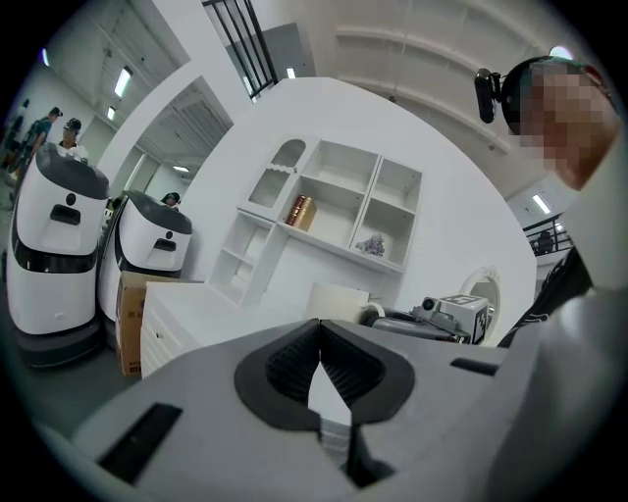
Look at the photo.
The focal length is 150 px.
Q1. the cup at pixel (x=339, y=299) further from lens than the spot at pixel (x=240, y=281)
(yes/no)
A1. No.

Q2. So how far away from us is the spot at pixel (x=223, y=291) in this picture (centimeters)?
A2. Looking through the camera, the spot at pixel (x=223, y=291) is about 77.8 centimeters away.

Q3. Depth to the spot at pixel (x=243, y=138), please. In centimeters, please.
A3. In this image, the depth of the spot at pixel (x=243, y=138) is roughly 132.1 centimeters.

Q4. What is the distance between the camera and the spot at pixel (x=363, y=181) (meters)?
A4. The range from the camera to the spot at pixel (x=363, y=181) is 1.003 meters.

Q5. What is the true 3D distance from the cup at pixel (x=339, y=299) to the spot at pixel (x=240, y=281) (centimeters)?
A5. The cup at pixel (x=339, y=299) and the spot at pixel (x=240, y=281) sit about 100.9 centimeters from each other.

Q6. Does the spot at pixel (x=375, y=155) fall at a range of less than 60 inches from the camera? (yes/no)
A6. Yes.

